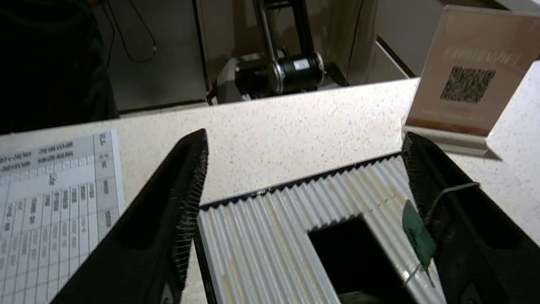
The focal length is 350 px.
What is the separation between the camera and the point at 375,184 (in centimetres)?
18.9

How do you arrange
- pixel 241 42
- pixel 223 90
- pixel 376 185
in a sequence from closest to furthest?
pixel 376 185
pixel 223 90
pixel 241 42

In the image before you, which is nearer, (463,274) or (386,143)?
(463,274)

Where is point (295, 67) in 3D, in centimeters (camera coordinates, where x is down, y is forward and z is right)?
(-28.4, 118.7, 8.8)

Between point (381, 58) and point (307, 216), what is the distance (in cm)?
135.8

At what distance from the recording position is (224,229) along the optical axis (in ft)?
0.556

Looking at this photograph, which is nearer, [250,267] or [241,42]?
[250,267]

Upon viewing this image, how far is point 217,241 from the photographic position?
16.4 centimetres

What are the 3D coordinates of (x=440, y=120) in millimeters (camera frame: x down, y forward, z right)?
(-37, 416, 206)

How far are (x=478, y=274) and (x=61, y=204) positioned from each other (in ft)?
1.242

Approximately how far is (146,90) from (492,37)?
5.327 ft

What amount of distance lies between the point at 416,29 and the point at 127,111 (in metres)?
1.341

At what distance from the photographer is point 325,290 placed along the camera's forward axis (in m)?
0.147

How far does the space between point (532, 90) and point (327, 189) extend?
0.479m

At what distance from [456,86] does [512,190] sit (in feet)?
0.429

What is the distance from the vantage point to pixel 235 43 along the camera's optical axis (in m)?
1.684

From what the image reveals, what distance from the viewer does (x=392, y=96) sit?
0.487m

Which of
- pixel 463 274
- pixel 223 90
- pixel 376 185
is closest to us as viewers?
pixel 463 274

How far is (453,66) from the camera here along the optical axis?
0.367 m

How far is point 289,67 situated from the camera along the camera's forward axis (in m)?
1.185

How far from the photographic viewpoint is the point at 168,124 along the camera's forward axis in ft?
1.456

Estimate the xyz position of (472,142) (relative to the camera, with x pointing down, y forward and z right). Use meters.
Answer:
(-0.012, 0.414, 0.245)
